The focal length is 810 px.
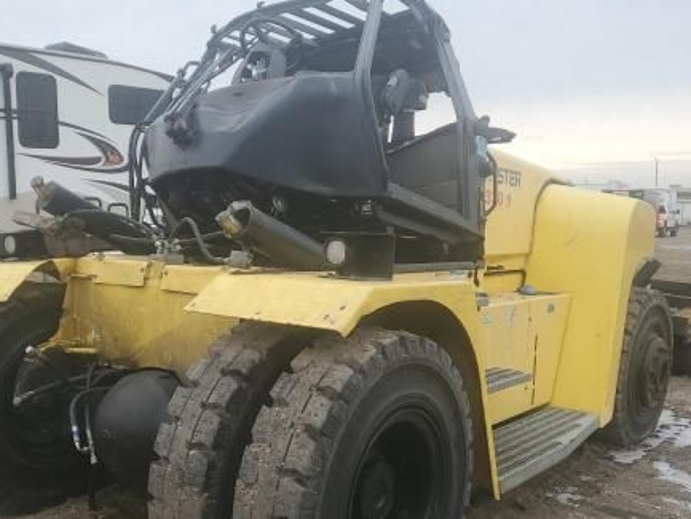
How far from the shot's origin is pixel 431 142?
4.36 metres

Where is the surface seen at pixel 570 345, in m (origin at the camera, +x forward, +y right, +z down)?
(5.35, 1.46, 0.56)

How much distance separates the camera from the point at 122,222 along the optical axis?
450cm

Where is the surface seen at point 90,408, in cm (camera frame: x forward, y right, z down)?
(371, -120, 69)

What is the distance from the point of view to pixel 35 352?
394 cm

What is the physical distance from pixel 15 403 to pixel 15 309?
495 millimetres

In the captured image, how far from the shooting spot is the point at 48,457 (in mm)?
4199

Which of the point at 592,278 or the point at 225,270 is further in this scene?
the point at 592,278

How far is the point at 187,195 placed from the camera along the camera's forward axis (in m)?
3.95

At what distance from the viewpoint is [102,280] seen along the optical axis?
407 centimetres

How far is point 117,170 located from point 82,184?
0.66 metres

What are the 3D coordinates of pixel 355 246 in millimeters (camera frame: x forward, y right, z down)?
(3144, 36, -48)

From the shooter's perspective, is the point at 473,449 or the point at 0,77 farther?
the point at 0,77

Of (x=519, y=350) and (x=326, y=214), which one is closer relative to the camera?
(x=326, y=214)

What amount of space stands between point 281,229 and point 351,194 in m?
0.56

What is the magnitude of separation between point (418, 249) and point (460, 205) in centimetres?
31

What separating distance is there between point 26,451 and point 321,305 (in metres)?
2.23

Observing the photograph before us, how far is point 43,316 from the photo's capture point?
165 inches

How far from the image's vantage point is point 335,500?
271 cm

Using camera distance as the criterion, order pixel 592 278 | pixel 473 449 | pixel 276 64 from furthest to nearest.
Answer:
1. pixel 592 278
2. pixel 276 64
3. pixel 473 449

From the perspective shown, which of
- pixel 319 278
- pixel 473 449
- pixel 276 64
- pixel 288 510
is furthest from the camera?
pixel 276 64

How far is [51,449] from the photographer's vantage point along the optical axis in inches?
166

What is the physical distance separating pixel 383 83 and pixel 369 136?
2.35ft
